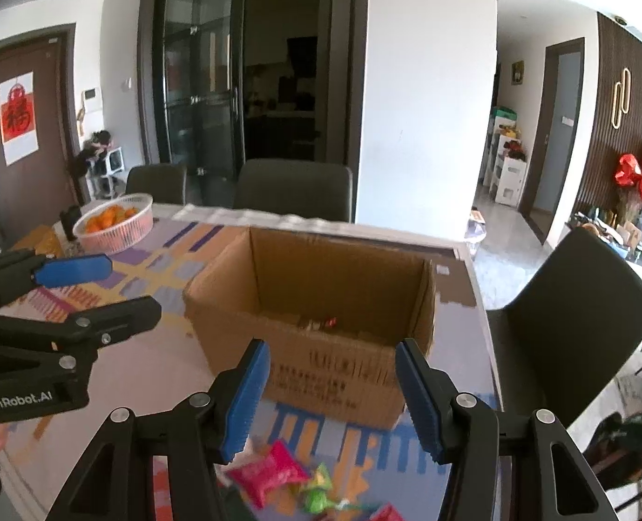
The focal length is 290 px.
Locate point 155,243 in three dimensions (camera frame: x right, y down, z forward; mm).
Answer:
(-416, -46, 635)

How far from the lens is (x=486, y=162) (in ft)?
11.11

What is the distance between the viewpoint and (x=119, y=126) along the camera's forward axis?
1621mm

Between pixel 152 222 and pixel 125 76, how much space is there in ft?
5.57

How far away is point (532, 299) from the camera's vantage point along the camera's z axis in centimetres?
62.2

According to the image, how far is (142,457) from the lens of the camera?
5.5 centimetres

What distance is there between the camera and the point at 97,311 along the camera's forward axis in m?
0.10

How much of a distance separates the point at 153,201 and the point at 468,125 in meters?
1.35

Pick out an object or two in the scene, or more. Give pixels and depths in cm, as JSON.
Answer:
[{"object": "pink packet", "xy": [268, 475], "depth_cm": 21.2}, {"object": "orange basket", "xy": [114, 224], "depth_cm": 58.9}, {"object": "bright green wrapper", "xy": [321, 491], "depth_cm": 21.1}]

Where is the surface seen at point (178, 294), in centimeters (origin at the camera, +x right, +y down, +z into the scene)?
(-26.1, 6.0, 47.7)

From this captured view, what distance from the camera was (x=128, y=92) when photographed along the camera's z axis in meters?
1.46

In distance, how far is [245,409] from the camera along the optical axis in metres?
0.08

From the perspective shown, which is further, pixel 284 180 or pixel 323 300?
pixel 284 180

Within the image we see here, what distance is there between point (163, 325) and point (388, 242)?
1.618 ft

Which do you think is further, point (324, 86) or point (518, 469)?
point (324, 86)

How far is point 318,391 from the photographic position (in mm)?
261

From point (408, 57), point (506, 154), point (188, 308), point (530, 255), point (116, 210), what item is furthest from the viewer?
point (506, 154)

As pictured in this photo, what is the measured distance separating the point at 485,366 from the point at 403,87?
47.44 inches
